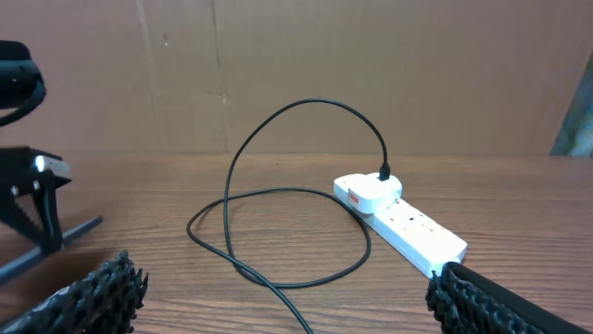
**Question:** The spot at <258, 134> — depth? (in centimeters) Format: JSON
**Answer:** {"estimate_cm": 62.7}

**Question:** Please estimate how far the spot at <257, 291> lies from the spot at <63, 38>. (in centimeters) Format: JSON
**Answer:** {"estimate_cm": 60.9}

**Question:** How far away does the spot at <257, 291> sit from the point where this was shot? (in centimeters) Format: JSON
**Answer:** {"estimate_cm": 31.4}

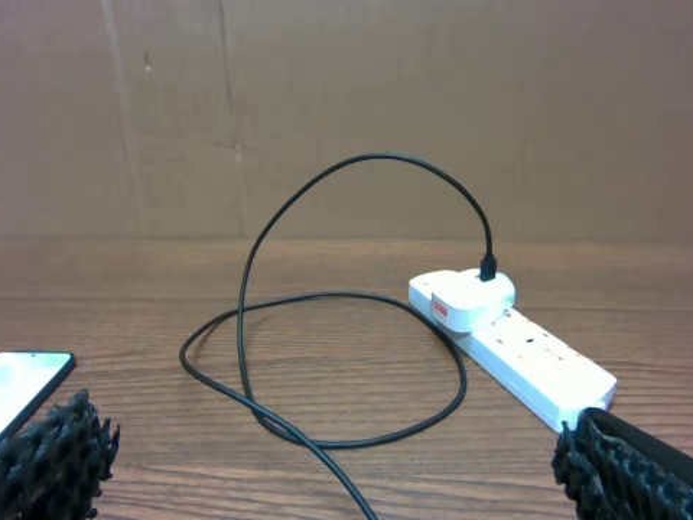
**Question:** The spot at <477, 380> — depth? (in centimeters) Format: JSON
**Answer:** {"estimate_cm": 37.4}

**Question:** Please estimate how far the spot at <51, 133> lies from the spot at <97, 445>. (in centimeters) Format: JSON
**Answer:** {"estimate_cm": 64.7}

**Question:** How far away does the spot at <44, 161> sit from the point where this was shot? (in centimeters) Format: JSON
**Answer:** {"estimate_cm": 62.0}

